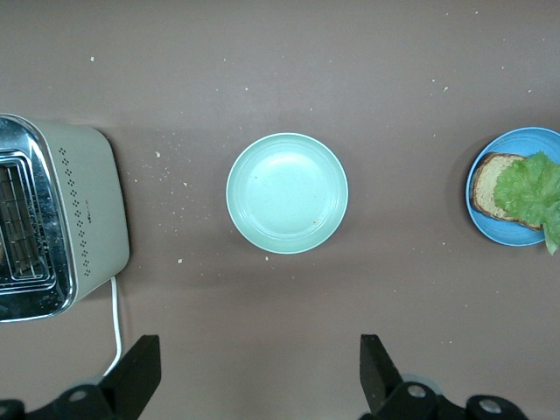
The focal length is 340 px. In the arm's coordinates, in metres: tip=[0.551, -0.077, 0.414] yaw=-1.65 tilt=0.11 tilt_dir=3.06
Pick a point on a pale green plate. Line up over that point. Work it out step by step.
Pale green plate: pixel (288, 193)
Where the gripper would land: (276, 203)
Gap right in the image ≈ 0.019 m
Gap up in the image ≈ 0.015 m
Image right, in the arm's axes = (cos(yaw), sin(yaw)) = (cos(-1.65), sin(-1.65)) = (-0.079, -0.997)
Image up, in the arm's axes = (-sin(yaw), cos(yaw)) = (0.997, -0.079)
Move = gap right × image right + gap up × image up = 0.019 × (-0.079, -0.997) + 0.015 × (0.997, -0.079) = (0.013, -0.020) m
New position = tip + move = (0.551, -0.077) + (0.013, -0.020) = (0.564, -0.097) m
Distance to move = √(0.013² + (-0.020)²) = 0.024 m
Lined up to begin with (within 0.02 m)? 0.024 ≥ 0.02, so no
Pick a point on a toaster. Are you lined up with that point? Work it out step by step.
Toaster: pixel (88, 211)
Where the gripper would land: (276, 203)
Gap right in the image ≈ -0.249 m
Gap up in the image ≈ 0.013 m (measured in the arm's xy plane; from this camera angle, the point appears below the landing spot)
Image right, in the arm's axes = (cos(yaw), sin(yaw)) = (cos(-1.65), sin(-1.65)) = (-0.079, -0.997)
Image up, in the arm's axes = (-sin(yaw), cos(yaw)) = (0.997, -0.079)
Move = gap right × image right + gap up × image up = -0.249 × (-0.079, -0.997) + 0.013 × (0.997, -0.079) = (0.033, 0.247) m
New position = tip + move = (0.551, -0.077) + (0.033, 0.247) = (0.584, 0.170) m
Distance to move = √(0.033² + 0.247²) = 0.249 m
Lined up (within 0.02 m)? 0.249 ≥ 0.02, so no
